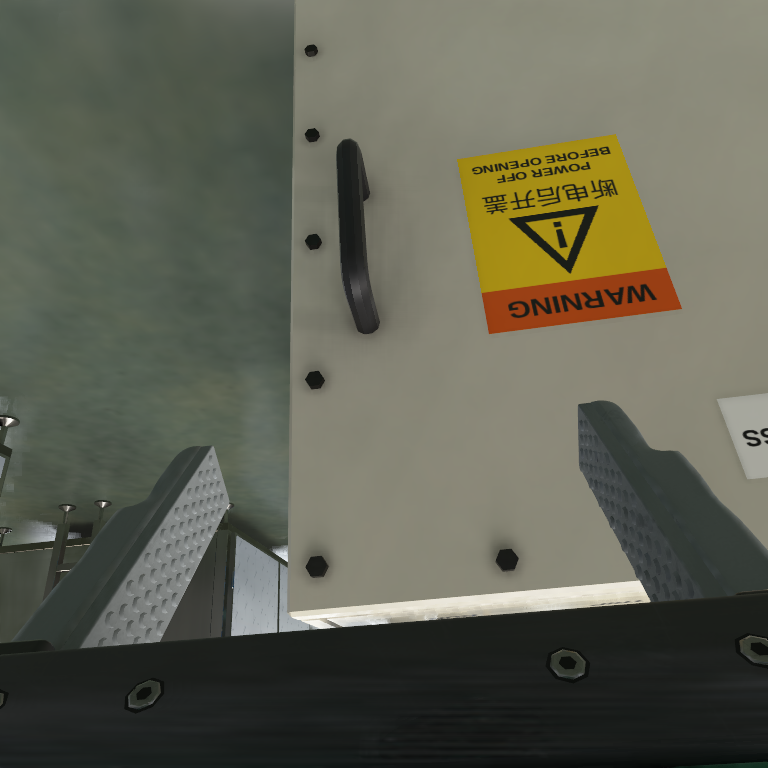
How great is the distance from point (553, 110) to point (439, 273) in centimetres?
15.0

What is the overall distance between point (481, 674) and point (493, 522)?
20.3 centimetres

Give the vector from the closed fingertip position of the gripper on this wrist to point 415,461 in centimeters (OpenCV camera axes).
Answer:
(1.2, 1.8, 11.8)

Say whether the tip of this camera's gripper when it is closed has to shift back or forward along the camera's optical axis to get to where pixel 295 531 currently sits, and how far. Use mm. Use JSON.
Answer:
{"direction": "forward", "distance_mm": 110}

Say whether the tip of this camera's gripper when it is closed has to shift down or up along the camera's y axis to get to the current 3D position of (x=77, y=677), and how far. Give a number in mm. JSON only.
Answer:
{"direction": "down", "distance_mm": 18}

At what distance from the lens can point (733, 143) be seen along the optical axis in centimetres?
34.7

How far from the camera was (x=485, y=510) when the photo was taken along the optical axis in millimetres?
266

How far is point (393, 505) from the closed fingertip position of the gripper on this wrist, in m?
0.116

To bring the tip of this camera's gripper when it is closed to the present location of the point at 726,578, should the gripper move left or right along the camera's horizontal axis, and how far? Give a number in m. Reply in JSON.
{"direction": "right", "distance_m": 0.050}

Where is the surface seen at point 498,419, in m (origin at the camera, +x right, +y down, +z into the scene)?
(0.057, 0.018, 0.286)

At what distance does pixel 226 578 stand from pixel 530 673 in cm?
263.4

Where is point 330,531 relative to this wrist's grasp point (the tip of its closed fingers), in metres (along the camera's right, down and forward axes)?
(-0.028, 0.049, 0.108)

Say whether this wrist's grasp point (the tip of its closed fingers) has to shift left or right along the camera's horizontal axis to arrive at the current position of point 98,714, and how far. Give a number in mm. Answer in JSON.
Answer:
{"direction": "left", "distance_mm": 37}

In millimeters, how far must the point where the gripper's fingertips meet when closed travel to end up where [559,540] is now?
128

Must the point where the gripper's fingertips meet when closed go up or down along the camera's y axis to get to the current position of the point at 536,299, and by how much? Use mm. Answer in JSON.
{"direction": "up", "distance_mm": 66}

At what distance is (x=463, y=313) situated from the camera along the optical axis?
318 millimetres

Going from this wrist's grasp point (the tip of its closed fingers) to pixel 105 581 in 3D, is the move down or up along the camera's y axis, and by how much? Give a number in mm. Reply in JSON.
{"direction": "down", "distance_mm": 18}

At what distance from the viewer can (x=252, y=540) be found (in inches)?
112.23

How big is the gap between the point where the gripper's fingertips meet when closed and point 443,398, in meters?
0.135

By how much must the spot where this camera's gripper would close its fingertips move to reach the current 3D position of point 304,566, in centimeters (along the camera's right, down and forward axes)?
(-4.0, 6.4, 10.2)
